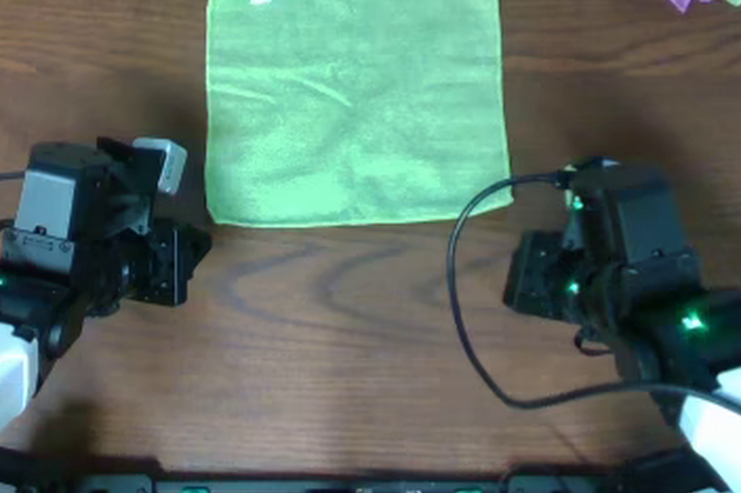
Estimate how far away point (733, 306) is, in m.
0.578
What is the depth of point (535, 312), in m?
0.740
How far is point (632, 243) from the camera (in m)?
0.616
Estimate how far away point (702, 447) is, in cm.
56.1
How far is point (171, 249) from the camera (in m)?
0.748
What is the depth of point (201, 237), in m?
0.835
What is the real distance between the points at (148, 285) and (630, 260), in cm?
36.4
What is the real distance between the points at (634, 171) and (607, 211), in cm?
3.8
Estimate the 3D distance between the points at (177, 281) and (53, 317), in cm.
15.0
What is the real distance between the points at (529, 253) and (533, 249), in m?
0.005
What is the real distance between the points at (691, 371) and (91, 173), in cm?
40.2
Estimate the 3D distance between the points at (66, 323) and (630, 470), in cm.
42.0
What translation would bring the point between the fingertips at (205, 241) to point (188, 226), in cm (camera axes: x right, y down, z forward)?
-0.4, -2.2, -9.3
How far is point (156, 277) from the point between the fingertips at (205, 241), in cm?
10.3
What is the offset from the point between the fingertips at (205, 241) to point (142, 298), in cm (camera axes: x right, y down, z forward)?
-4.1, 3.5, -8.7
